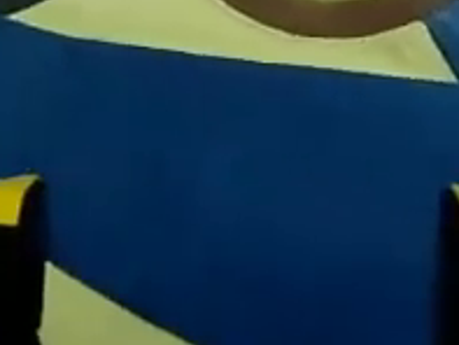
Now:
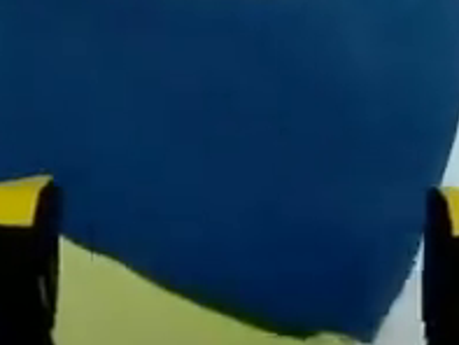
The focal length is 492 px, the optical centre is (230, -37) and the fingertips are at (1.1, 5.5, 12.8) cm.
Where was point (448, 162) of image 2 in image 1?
out of view
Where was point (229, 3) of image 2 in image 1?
[396, 97]
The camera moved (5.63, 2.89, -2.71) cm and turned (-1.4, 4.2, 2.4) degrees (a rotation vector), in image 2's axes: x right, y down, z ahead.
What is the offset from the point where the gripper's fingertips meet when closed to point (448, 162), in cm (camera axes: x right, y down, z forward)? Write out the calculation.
Match in image 1: out of view, so can't triangulate
Estimated depth ~ 15.9 cm
Right of the camera ~ 8.1 cm
Down from the camera ~ 7.3 cm
From the fingertips = (right, down, depth) - fingertips = (8.1, 7.3, 15.9) - (1.1, 5.5, 12.8) = (7.0, 1.8, 3.1) cm
Would closing now pinch that exact spot? no
